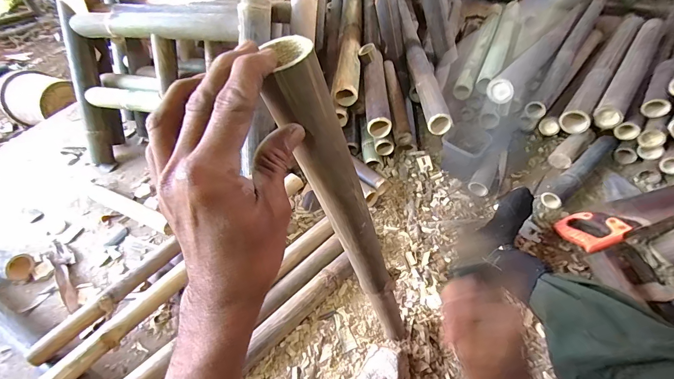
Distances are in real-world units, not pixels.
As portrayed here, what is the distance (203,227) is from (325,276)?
58.9cm

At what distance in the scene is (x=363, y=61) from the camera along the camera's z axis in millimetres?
1095

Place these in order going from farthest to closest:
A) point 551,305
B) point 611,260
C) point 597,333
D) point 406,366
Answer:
point 611,260 → point 406,366 → point 551,305 → point 597,333

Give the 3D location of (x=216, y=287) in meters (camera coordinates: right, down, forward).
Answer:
(-0.074, 0.060, 0.200)

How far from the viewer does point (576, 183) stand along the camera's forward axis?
33.69 inches

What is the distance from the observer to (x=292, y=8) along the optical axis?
89.5 centimetres

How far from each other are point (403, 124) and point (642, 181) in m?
0.660

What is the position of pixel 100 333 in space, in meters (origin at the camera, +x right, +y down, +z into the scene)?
(-0.492, 0.299, 0.676)

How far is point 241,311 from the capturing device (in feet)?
0.690

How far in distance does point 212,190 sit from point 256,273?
0.200ft

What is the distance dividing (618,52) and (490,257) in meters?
0.848

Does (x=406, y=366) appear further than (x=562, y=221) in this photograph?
No

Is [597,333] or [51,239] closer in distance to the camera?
[597,333]

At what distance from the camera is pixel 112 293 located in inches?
28.07

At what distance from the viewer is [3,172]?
1.243 metres

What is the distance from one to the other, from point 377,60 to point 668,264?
3.033ft

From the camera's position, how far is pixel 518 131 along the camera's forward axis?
3.383 ft

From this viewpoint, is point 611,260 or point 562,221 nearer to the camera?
point 611,260

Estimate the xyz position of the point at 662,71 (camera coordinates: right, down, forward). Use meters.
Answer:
(0.908, -0.328, 0.907)

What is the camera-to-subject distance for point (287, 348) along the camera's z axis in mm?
699

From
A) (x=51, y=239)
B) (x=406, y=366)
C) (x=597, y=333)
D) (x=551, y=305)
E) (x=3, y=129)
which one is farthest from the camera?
(x=3, y=129)

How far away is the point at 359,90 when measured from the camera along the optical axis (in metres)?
1.025

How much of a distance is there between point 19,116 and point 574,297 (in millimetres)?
2308
